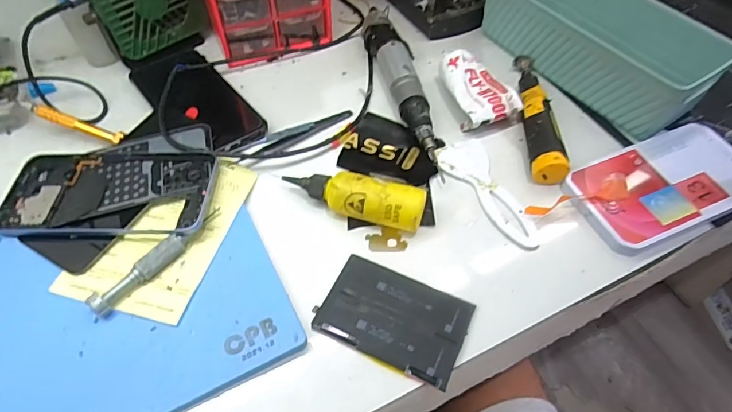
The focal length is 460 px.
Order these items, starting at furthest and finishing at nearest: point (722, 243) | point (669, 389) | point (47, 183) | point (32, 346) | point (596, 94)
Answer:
point (669, 389) → point (722, 243) → point (596, 94) → point (47, 183) → point (32, 346)

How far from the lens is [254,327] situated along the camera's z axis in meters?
0.328

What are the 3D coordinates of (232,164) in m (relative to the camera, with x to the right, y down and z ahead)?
(-0.120, -0.037, 0.415)

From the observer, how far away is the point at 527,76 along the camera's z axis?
19.02 inches

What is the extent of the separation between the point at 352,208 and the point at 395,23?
0.998 ft

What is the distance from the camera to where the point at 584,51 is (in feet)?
1.491

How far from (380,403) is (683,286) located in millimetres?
1179

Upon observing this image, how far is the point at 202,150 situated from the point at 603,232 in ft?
1.147

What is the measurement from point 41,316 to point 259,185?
18.5cm

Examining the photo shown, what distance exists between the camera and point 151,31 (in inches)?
19.29

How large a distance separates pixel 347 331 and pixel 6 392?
22.2 cm

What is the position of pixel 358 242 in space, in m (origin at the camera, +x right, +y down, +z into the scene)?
(-0.006, 0.030, 0.380)

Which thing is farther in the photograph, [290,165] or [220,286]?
[290,165]

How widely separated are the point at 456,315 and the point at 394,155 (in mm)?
168

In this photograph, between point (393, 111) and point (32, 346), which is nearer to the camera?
point (32, 346)

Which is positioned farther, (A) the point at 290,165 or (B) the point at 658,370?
(B) the point at 658,370

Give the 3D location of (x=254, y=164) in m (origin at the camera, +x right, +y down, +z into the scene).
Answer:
(-0.103, -0.038, 0.426)

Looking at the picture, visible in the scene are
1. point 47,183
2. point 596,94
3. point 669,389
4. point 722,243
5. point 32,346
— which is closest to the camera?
point 32,346

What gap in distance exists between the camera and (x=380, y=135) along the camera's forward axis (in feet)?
1.490

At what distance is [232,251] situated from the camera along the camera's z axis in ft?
1.200

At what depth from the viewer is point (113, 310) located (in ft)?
1.101

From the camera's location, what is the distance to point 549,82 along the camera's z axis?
0.503 meters

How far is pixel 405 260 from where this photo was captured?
1.218ft
